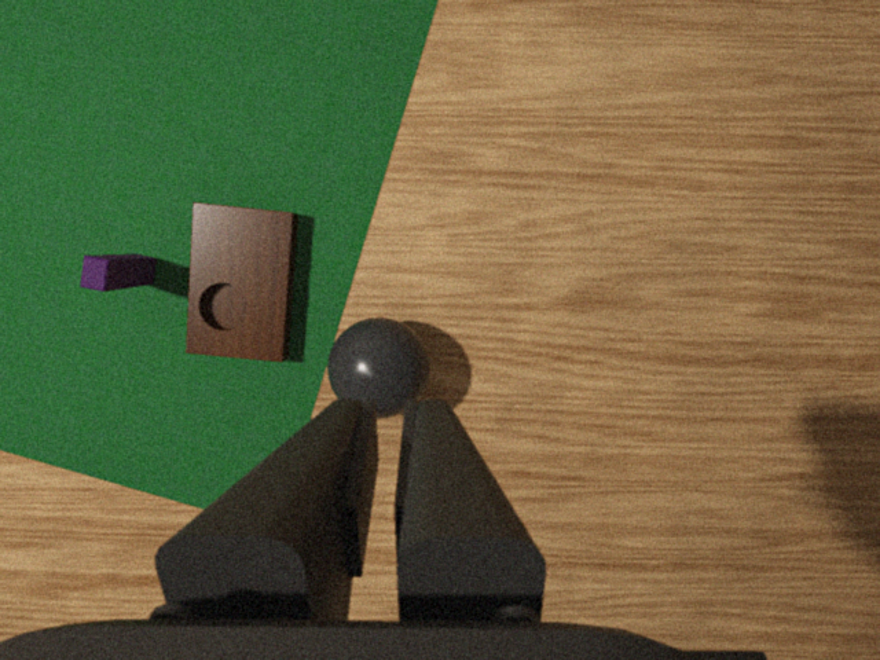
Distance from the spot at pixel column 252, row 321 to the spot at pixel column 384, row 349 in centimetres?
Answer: Roughly 8.5 centimetres.
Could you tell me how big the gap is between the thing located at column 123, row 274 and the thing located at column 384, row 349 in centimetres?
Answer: Roughly 11.2 centimetres.
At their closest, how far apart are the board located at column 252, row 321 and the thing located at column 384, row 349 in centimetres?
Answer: Roughly 2.9 centimetres.
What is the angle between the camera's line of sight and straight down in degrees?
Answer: Roughly 8 degrees.
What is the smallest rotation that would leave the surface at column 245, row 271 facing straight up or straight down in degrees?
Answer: Roughly 0 degrees.
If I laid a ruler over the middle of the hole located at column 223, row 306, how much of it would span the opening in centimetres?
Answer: Roughly 2.8 centimetres.
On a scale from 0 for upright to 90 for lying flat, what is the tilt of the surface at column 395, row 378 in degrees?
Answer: Roughly 68 degrees.
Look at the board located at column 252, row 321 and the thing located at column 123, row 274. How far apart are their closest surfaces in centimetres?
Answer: Roughly 2.5 centimetres.
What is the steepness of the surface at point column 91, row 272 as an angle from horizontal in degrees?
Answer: Roughly 0 degrees.
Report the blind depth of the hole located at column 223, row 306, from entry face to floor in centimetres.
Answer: Roughly 0.9 centimetres.
